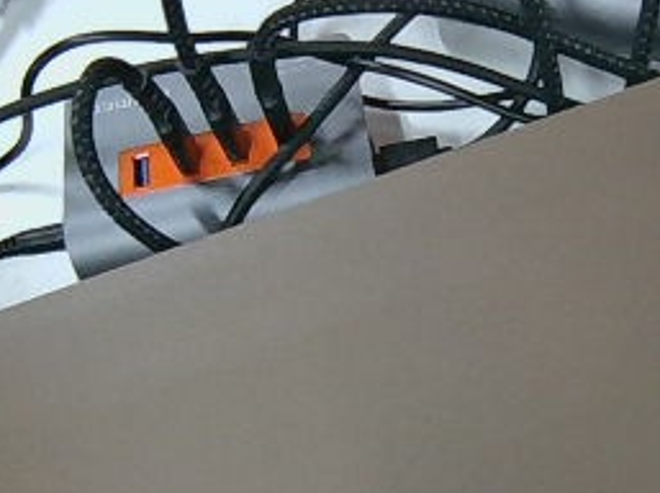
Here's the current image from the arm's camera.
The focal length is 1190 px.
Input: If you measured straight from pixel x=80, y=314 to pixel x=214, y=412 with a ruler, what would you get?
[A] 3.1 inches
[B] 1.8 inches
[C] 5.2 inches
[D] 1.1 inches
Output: B
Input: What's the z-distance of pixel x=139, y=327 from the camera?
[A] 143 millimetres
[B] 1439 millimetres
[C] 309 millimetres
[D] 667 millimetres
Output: C
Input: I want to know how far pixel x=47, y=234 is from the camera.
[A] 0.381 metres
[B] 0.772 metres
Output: A
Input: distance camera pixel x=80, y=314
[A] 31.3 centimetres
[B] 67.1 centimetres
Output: A
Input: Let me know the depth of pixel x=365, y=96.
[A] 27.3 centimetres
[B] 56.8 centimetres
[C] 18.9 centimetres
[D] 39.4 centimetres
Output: D
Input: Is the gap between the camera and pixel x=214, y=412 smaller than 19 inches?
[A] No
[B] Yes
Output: B
